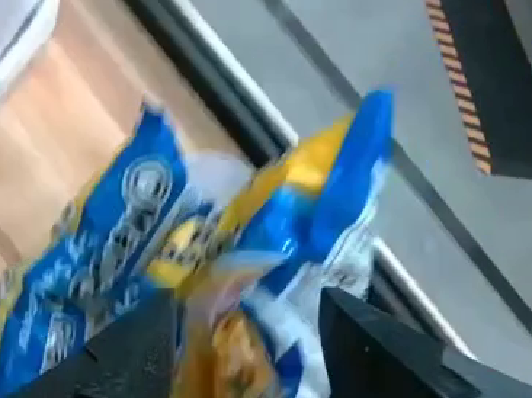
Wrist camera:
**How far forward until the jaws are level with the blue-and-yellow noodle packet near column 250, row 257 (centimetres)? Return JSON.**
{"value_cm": 1.7}

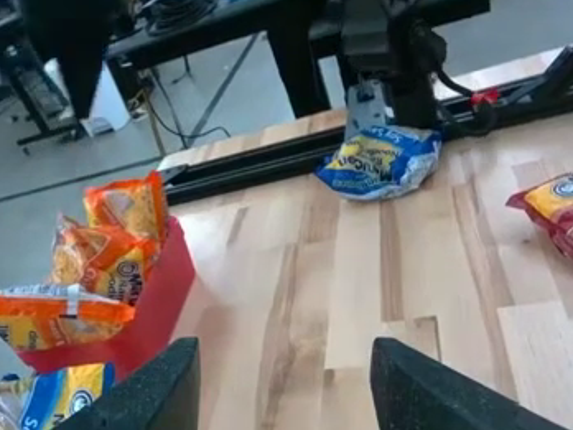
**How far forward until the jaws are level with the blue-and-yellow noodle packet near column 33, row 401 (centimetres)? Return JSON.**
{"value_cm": 22.3}

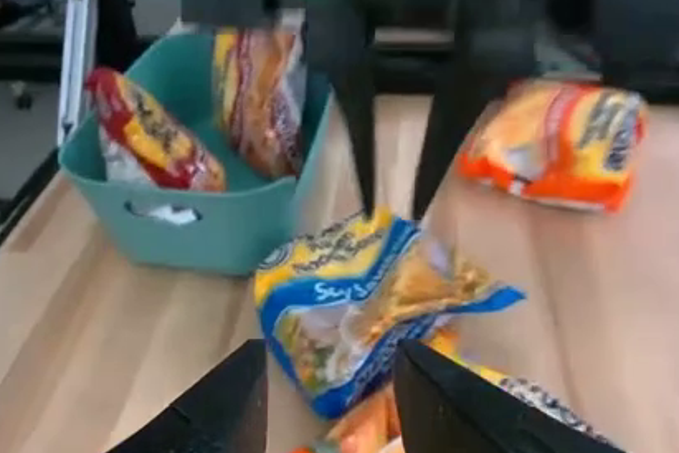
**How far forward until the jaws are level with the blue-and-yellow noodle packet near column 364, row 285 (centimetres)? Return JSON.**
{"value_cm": 16.8}

